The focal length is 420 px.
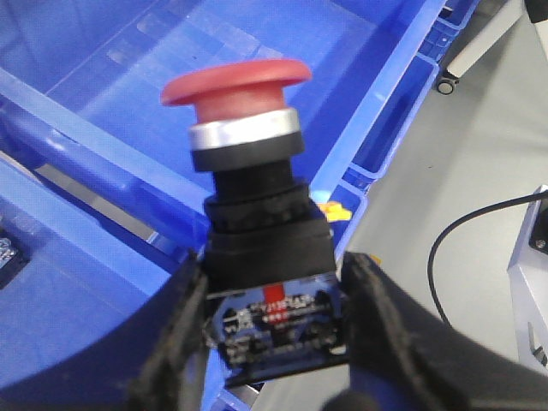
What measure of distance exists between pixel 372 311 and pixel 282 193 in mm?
37

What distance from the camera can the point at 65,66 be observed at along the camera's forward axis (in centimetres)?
45.2

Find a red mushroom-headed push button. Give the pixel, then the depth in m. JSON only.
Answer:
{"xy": [247, 162], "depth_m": 0.105}

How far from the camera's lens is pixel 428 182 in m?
1.458

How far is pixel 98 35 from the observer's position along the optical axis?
0.472 meters

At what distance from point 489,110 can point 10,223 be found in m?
1.704

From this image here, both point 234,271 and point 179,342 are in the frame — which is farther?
point 234,271

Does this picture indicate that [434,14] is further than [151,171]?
Yes

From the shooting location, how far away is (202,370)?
11.1cm

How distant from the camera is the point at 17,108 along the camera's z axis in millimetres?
279

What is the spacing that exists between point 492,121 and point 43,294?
1651 millimetres

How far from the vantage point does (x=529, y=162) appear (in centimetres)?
151.0

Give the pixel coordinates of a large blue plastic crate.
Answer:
(213, 61)

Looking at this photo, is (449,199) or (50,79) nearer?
(50,79)

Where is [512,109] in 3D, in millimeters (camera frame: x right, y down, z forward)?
(921, -299, 1641)

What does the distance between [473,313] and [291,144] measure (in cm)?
129.7

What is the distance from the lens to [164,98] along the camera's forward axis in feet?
0.355

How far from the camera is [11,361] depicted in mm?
337

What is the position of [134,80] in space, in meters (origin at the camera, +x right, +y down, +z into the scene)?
(-0.158, -0.120, 0.477)
